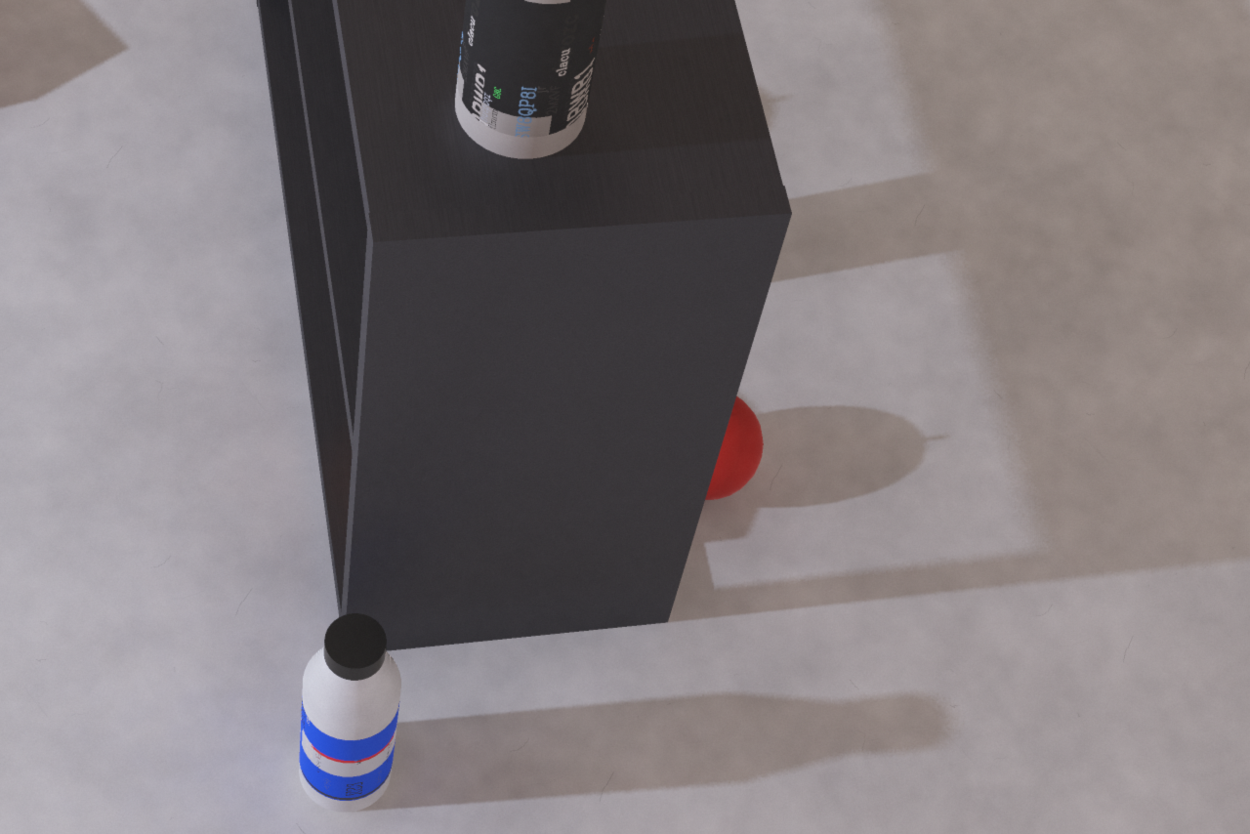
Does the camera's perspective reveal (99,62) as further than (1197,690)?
Yes

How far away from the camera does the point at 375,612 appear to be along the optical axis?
1.340 meters

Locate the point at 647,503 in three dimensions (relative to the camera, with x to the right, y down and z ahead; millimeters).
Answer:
(12, 44, 1291)

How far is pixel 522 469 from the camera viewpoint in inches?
48.77

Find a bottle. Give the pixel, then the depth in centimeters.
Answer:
[349,716], 123.6 centimeters

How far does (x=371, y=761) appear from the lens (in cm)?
128.2

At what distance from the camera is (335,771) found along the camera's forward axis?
1.286 meters

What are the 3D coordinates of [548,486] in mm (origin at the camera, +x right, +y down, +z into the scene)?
(-38, 35, 1258)

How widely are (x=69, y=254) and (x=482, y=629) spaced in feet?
1.149

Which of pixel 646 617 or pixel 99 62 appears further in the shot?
pixel 99 62

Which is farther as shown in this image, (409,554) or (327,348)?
(327,348)

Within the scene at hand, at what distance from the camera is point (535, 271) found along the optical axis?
3.594ft

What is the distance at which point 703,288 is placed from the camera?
3.708 feet

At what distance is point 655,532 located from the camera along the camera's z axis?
1.320 m

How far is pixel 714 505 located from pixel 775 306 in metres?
0.151

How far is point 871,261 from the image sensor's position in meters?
1.569

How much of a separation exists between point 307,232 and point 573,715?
1.131 feet

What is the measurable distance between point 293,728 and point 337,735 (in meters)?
0.106
